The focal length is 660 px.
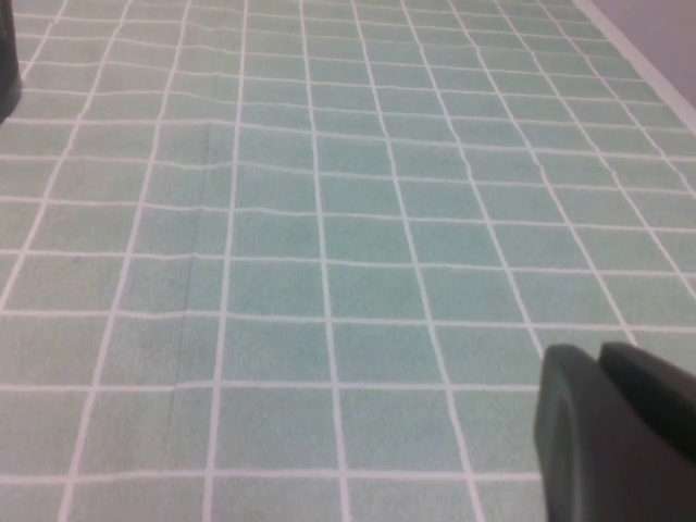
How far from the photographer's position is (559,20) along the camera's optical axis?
26.32 inches

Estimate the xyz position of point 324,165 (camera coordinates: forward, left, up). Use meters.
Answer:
(0.420, 0.013, 0.070)

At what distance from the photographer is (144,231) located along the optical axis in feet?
1.160

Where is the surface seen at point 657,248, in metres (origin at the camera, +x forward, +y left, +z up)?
(0.397, -0.186, 0.016)

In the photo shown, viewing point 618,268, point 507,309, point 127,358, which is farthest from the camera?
point 618,268

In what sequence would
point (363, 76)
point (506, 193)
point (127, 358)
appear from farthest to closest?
point (363, 76)
point (506, 193)
point (127, 358)

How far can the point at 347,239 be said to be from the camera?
36.8 cm

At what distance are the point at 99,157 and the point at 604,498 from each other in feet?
1.263

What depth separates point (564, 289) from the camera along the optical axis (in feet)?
1.179

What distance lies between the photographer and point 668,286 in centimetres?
37.2

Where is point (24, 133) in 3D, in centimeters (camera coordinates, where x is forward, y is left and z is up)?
(40.8, 19.7, 8.7)

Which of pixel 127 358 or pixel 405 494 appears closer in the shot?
pixel 405 494

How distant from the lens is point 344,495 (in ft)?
0.828

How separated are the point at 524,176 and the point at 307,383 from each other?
0.232 m

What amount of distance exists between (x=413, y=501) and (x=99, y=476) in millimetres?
118

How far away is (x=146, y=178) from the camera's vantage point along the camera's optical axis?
38.8cm

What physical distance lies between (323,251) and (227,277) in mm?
55

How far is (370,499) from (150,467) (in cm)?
8.4

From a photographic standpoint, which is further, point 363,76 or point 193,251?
point 363,76

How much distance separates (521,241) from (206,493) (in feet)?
0.759

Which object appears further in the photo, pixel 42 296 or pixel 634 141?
pixel 634 141

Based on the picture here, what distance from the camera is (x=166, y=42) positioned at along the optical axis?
0.523m

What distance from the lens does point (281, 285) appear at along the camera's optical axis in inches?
13.17
